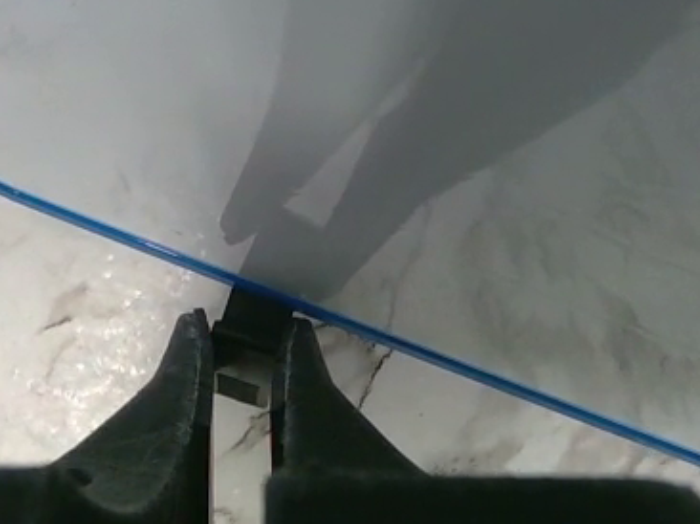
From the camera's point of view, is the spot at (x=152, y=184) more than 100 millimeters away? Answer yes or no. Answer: yes
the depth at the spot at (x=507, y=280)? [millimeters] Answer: 159 millimeters
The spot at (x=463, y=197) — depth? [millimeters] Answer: 156 millimeters
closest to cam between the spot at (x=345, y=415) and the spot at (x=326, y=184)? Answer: the spot at (x=345, y=415)
